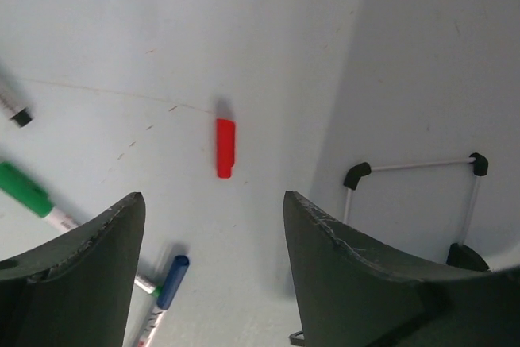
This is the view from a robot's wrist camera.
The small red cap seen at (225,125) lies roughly 9.1 centimeters from the fingertips.
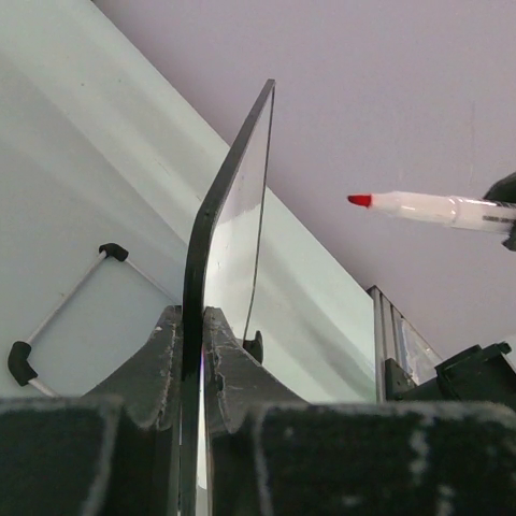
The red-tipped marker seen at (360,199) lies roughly 6.2 centimeters from the fingertips.
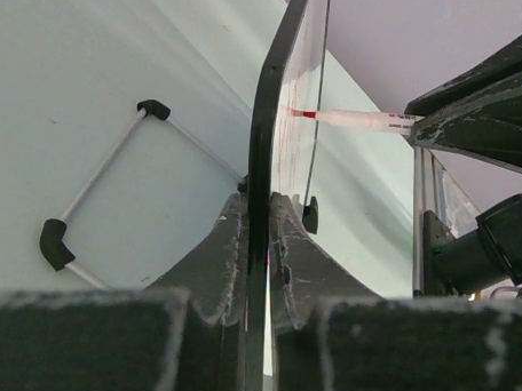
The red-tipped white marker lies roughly 12.9 centimeters from the fingertips.
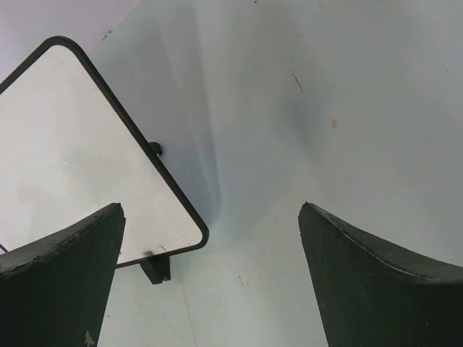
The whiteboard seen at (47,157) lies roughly 20.6 centimeters from the fingertips.
